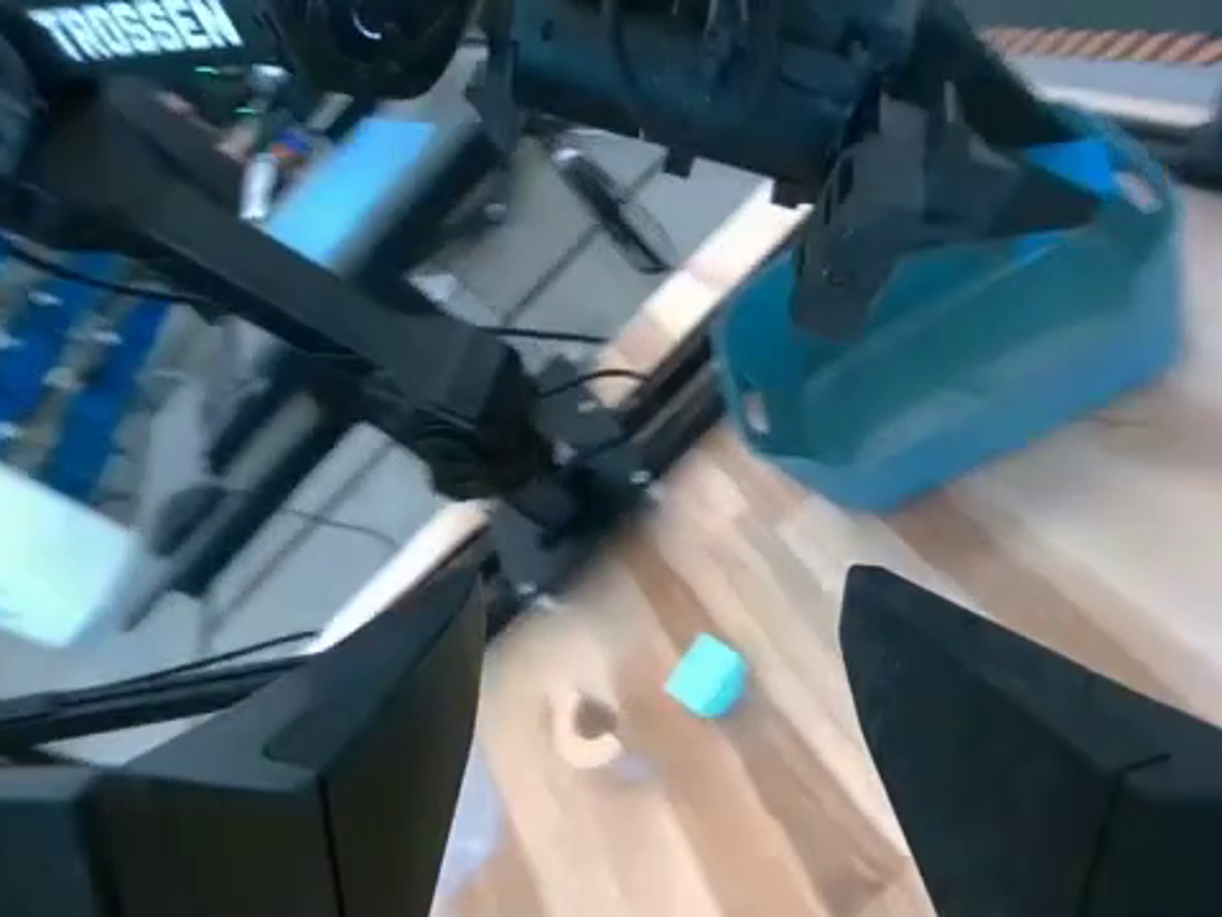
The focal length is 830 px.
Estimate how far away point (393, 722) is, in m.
0.071
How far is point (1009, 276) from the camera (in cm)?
44.3
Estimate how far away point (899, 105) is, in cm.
25.2
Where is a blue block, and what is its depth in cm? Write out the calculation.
Position in the image: (706, 686)
Endpoints: (689, 709), (730, 648)
Span in pixels = sqrt((730 - 689)^2 + (709 - 648)^2) = 73 px
Actual span ≈ 3.7 cm
Depth = focal length * actual span / span in pixels = 830 * 3.7 / 73 = 42.1 cm
